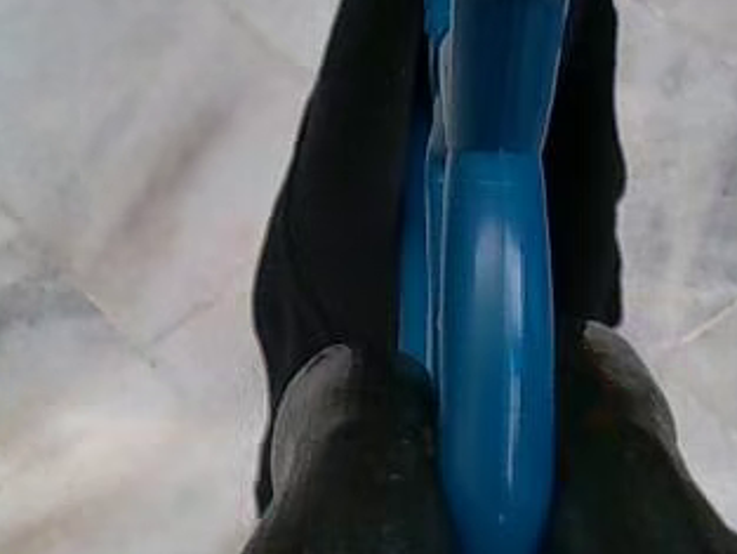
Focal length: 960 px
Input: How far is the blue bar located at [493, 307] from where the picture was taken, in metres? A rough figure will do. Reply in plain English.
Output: The blue bar located at [493, 307] is at a depth of 0.07 metres.
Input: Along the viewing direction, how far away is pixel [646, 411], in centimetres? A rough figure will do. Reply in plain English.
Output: From where the picture was taken, pixel [646, 411] is about 8 centimetres away.
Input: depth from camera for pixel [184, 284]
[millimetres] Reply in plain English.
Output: From the viewpoint of this photo, pixel [184, 284] is 926 millimetres away.
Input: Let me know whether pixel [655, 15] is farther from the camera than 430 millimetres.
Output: Yep.
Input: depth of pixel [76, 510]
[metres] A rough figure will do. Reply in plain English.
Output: In this image, the depth of pixel [76, 510] is roughly 0.83 metres.
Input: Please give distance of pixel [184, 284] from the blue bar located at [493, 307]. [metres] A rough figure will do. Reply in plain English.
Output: In the real scene, pixel [184, 284] and the blue bar located at [493, 307] are separated by 0.87 metres, point to point.
